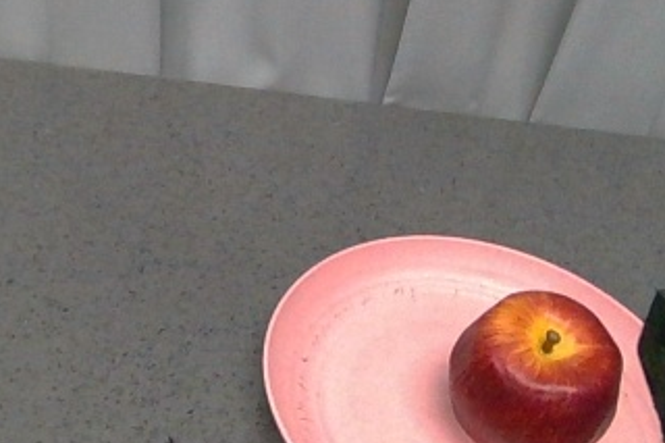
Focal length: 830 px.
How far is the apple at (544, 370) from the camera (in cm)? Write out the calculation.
True size ≈ 8.4 cm
Endpoints: (474, 441), (598, 318)
Size in pixels = sqrt((598 - 474)^2 + (441 - 318)^2) = 175 px
Distance from the camera = focal length * true size / size in pixels = 830 * 8.4 / 175 = 39.8 cm
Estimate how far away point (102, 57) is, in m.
0.751
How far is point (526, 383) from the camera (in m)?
0.377
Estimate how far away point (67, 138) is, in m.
0.658
